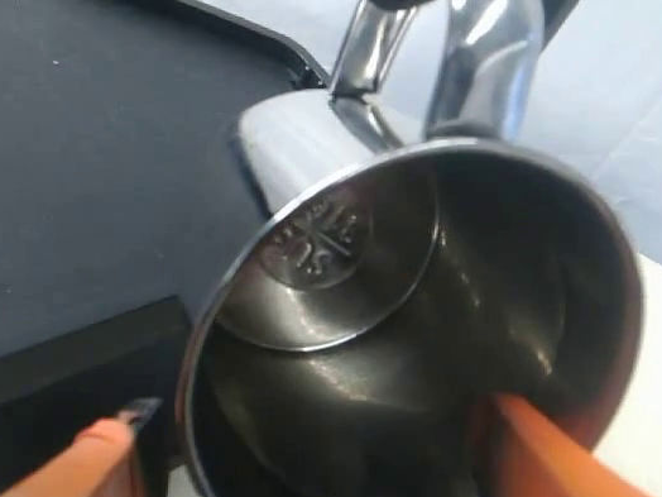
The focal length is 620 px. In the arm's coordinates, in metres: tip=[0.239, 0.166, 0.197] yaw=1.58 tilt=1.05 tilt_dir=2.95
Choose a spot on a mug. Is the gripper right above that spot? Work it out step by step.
Mug: pixel (348, 378)
Where the gripper would land: (298, 481)
Error right in the image ≈ 0.011 m
Error up in the image ≈ 0.027 m
Image right, in the arm's axes = (cos(yaw), sin(yaw)) = (cos(1.58), sin(1.58)) = (-0.009, 1.000)
Image up, in the arm's axes = (-sin(yaw), cos(yaw)) = (-1.000, -0.009)
Move = error right × image right + error up × image up = 0.011 × (-0.009, 1.000) + 0.027 × (-1.000, -0.009) = (-0.027, 0.011) m
Target = tip + move = (0.239, 0.166) + (-0.027, 0.011) = (0.212, 0.177) m
Distance to move = √((-0.027)² + 0.011²) = 0.029 m
Lined up (within 0.02 m)? 0.029 ≥ 0.02, so no
